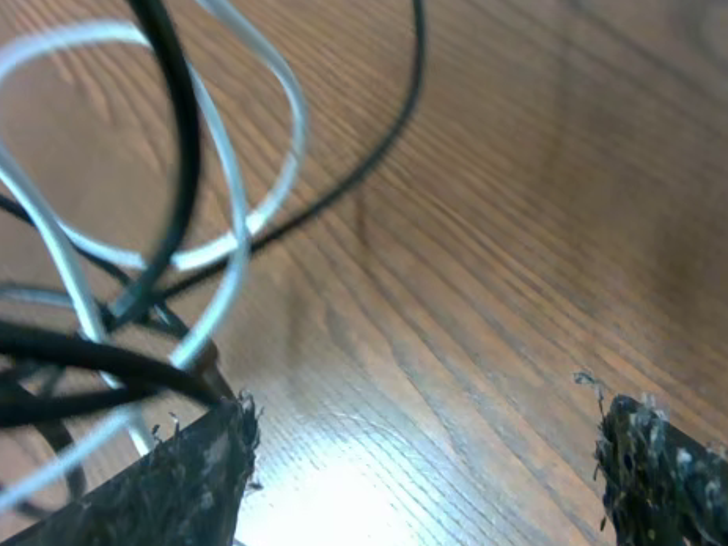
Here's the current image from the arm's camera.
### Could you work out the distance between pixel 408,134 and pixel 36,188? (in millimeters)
Approx. 296 millimeters.

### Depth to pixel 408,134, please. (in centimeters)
Approx. 28.6 centimeters.

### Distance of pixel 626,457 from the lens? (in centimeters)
Approx. 7.4 centimeters.

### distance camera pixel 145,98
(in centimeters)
Approx. 38.4 centimeters.

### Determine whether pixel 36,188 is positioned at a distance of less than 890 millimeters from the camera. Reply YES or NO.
YES.

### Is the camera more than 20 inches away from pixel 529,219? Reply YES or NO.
NO.

